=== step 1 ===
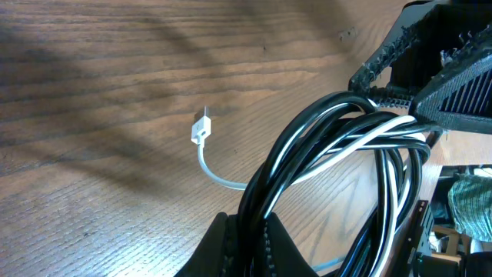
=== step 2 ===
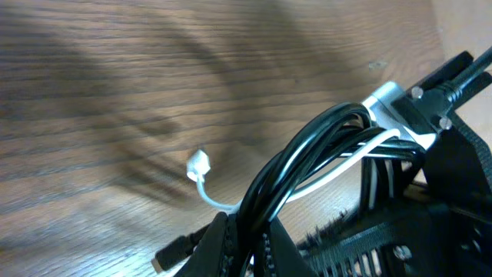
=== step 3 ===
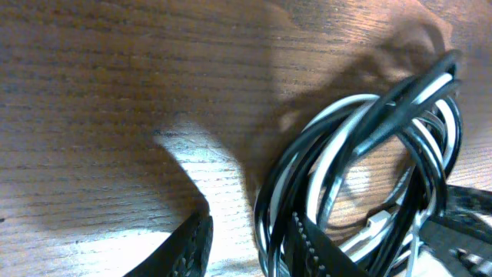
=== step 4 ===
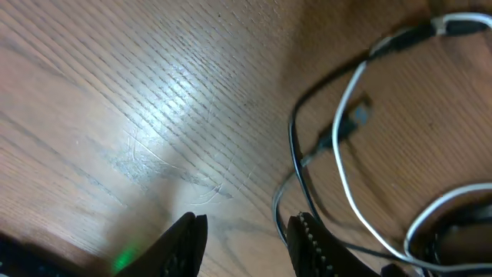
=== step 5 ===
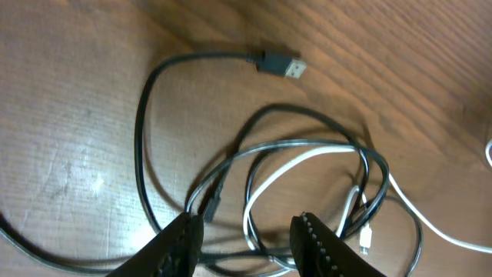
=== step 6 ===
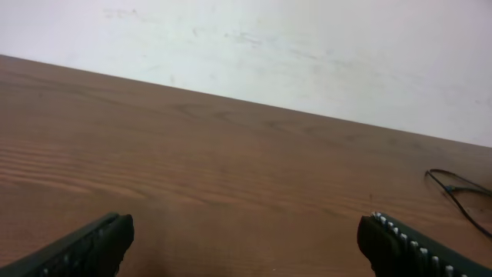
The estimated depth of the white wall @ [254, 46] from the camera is twenty-two inches.
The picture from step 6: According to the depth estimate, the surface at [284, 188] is fifteen inches from the camera.
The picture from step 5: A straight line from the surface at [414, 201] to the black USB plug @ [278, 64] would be nine inches long.
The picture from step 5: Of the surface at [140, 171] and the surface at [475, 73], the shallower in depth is the surface at [140, 171].
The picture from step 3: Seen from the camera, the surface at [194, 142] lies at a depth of three inches.
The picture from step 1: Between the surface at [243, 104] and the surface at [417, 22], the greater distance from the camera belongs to the surface at [243, 104].
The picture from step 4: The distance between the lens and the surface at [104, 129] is eight inches.
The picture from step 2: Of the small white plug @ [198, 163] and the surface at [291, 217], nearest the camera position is the small white plug @ [198, 163].
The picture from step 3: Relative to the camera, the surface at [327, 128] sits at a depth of four inches.
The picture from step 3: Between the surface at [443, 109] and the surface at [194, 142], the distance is four inches.
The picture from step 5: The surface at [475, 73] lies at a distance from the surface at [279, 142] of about nine inches.
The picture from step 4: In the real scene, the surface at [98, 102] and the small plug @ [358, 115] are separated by seven inches, point to point.
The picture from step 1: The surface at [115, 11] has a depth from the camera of seven inches.
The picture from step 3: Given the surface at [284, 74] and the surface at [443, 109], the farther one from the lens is the surface at [443, 109].
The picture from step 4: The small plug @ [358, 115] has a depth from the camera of seven inches.
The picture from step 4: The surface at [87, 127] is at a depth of eight inches.
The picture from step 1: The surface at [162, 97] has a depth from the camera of eight inches.
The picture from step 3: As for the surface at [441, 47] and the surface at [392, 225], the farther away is the surface at [392, 225].
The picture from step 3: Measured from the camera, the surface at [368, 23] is three inches away.
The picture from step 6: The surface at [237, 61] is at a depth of twenty-two inches.
